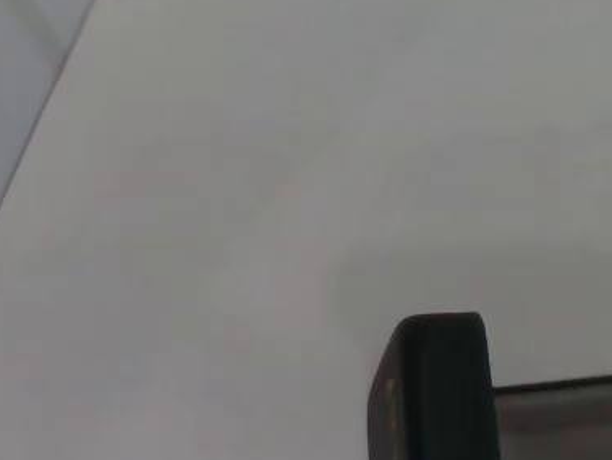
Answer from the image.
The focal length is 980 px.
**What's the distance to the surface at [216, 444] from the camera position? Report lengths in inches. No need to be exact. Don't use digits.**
fifteen inches

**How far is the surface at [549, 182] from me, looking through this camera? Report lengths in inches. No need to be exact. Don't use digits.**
sixteen inches

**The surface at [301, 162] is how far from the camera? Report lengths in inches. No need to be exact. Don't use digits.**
eighteen inches

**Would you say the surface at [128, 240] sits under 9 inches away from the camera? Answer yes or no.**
no

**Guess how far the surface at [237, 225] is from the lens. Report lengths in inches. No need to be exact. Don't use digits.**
seventeen inches

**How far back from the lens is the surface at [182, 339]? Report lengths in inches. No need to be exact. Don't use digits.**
sixteen inches

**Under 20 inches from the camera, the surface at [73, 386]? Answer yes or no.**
yes

